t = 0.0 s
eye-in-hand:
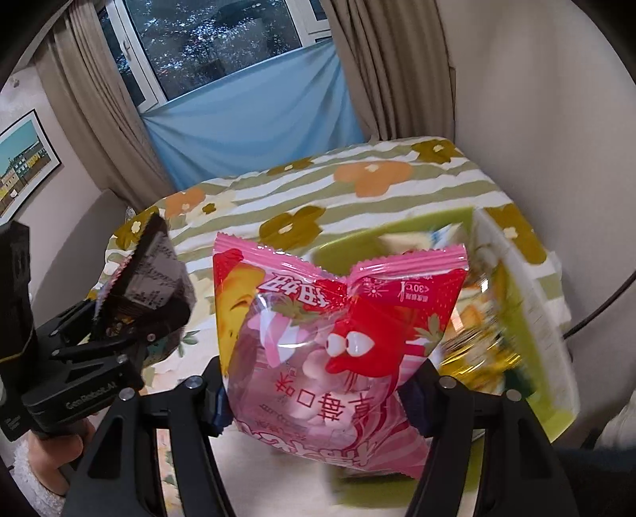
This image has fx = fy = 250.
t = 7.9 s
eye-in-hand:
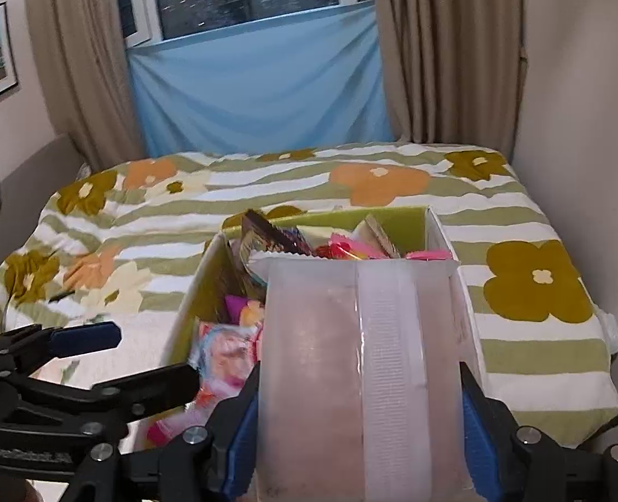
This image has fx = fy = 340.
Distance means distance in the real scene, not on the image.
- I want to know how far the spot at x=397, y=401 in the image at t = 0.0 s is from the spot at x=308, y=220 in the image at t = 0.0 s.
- around 77.3cm
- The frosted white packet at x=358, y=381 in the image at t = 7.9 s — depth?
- around 9.0cm
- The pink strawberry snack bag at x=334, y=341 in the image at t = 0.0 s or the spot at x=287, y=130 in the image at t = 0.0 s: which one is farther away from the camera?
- the spot at x=287, y=130 in the image at t = 0.0 s
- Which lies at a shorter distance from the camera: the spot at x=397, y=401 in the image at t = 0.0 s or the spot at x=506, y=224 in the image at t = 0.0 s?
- the spot at x=397, y=401 in the image at t = 0.0 s
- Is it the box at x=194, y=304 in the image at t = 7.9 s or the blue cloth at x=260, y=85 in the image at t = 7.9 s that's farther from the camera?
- the blue cloth
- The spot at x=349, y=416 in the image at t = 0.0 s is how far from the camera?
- around 7.6cm
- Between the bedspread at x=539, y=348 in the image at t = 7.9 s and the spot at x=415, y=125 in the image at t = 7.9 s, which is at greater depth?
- the spot at x=415, y=125 in the image at t = 7.9 s
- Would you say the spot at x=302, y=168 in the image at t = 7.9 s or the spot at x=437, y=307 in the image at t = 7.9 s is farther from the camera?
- the spot at x=302, y=168 in the image at t = 7.9 s
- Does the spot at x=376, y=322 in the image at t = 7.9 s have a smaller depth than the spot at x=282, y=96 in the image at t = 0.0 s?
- yes
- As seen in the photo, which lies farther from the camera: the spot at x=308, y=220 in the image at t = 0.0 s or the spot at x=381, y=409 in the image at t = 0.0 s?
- the spot at x=308, y=220 in the image at t = 0.0 s
